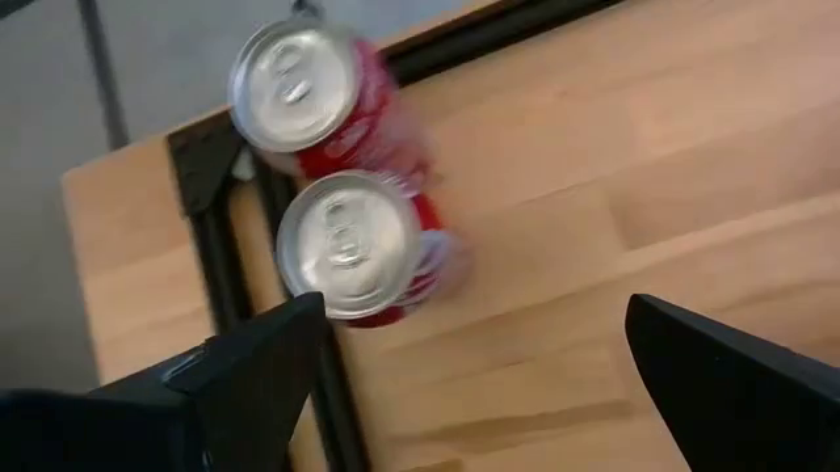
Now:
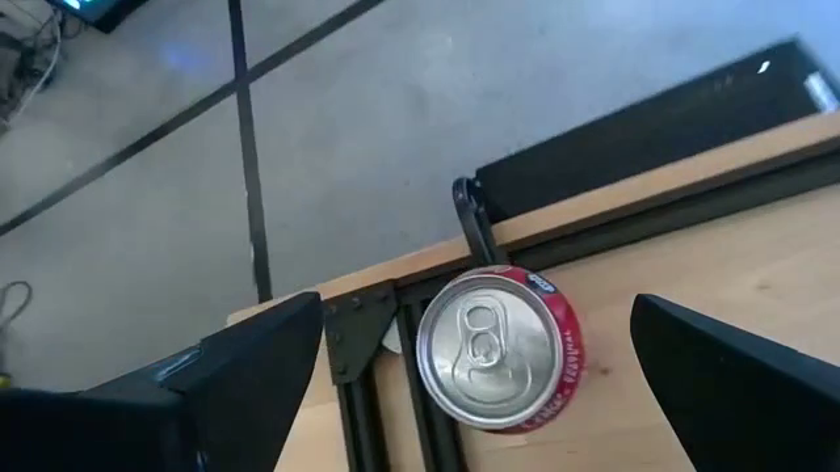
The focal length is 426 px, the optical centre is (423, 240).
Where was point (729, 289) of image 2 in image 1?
[537, 96]
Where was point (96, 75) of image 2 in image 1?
out of view
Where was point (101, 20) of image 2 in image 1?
out of view
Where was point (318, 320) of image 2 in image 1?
on the gripper
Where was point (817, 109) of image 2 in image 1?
out of view
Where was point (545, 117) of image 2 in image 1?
hidden
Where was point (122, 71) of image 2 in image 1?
out of view
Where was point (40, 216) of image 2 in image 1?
out of view
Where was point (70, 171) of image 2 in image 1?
out of view
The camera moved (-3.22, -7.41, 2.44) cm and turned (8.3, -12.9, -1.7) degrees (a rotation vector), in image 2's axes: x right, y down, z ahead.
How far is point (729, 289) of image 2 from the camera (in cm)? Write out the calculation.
Same point in image 1: (537, 96)
Lens distortion: small
With the camera's turn undone = (537, 96) rotated by (-8.3, 12.9, 1.7) degrees = (645, 157)
Parallax in y = 157 − 289 = -132 px
Pixels from centre = 157 − 240 = -83 px
Depth = (focal length × move down − pixels from centre × move ahead) / parallax = (426 × (-7.41) − (-83) × 2.44) / (-132) = (-3156.66 − (-202.52)) / (-132) = -2954.14 / (-132) = 22.4 cm
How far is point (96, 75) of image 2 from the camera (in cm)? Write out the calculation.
Same point in image 1: out of view, so can't triangulate
Depth ≈ 227.1 cm
